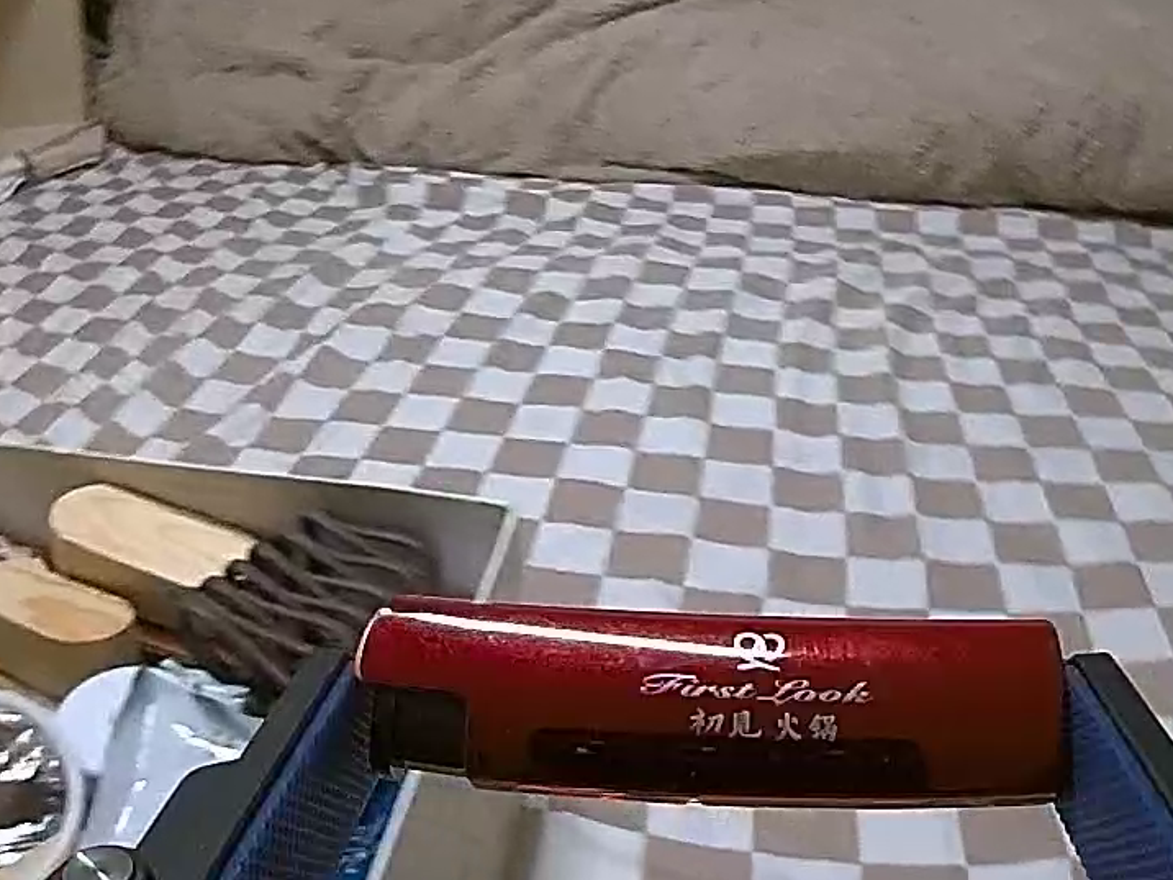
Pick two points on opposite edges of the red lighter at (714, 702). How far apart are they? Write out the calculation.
True size ≈ 2.0 cm
Edge pixels: (711, 805), (717, 615)
Apparent size = √((717 − 711)² + (805 − 615)²) = 190 px
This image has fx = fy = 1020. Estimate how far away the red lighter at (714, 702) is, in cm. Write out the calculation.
Depth = focal length × true size ÷ apparent size = 1020 × 2.0 ÷ 190 = 10.7 cm
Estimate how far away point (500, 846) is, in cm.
31.9
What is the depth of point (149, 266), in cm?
77.4
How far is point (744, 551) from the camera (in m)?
0.505
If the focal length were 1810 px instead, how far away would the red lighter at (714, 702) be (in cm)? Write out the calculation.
Depth = focal length × true size ÷ apparent size = 1810 × 2.0 ÷ 190 = 19.1 cm
